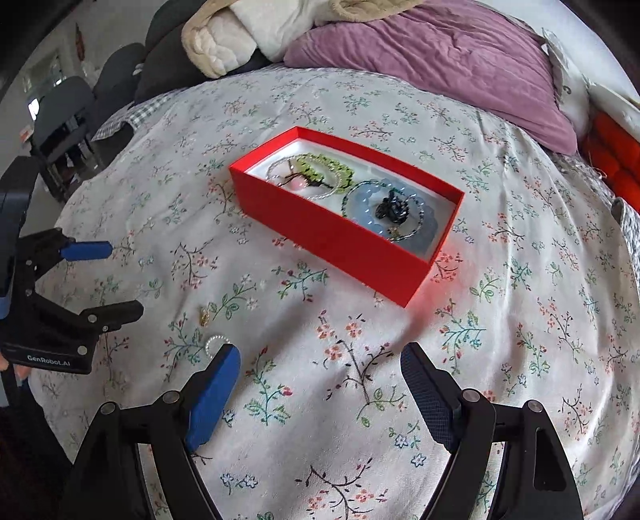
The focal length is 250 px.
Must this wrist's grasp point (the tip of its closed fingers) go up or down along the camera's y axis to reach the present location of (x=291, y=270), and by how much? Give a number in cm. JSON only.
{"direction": "up", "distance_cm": 4.5}

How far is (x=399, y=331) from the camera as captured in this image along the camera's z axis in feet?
0.538

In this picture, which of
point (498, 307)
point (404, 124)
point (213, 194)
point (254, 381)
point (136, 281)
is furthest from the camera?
point (404, 124)

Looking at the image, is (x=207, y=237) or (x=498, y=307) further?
(x=207, y=237)

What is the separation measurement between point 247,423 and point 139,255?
19.8 centimetres

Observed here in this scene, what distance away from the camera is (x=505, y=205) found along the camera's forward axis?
0.735 feet

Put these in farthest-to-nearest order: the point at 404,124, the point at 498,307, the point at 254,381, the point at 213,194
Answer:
the point at 404,124
the point at 213,194
the point at 498,307
the point at 254,381

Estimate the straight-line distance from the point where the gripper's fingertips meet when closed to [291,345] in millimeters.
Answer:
36

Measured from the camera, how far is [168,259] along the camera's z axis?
0.200m

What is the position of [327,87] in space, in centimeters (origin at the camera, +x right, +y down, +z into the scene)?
(1.1, -33.8, 33.2)

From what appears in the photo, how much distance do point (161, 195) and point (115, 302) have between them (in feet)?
0.481

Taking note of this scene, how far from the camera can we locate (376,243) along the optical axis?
14.5 centimetres

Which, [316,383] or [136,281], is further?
[136,281]

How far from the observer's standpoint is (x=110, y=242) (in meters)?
0.213

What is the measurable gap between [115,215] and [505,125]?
66.5 cm

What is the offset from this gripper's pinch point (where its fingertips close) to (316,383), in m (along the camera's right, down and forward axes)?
(-0.004, 0.029, 0.019)

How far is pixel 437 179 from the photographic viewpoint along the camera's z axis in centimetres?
17.3

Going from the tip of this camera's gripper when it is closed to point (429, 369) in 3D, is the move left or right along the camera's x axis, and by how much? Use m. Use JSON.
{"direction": "right", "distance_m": 0.041}

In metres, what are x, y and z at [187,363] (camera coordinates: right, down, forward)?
(-0.099, 0.060, 0.156)

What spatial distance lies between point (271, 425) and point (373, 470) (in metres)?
0.068

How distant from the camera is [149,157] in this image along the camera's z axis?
32.8 cm

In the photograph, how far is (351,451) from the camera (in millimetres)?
120

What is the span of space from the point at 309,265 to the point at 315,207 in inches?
2.03

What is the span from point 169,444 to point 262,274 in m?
0.151

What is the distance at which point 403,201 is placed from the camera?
0.178 meters

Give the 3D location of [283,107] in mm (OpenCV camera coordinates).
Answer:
(-61, -284, 327)

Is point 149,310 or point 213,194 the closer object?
point 149,310
